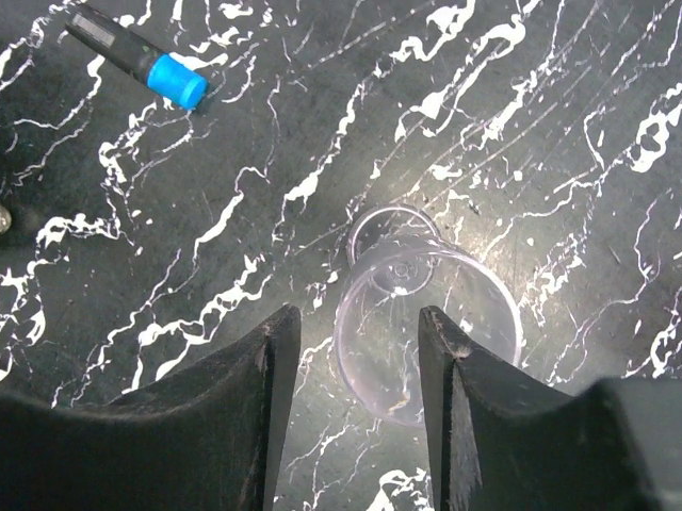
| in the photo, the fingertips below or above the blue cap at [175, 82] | below |
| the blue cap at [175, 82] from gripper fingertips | 25.9 centimetres |
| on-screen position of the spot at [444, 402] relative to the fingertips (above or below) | below |
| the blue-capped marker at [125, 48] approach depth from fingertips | 23.9 centimetres |
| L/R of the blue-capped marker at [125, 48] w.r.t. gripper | left |
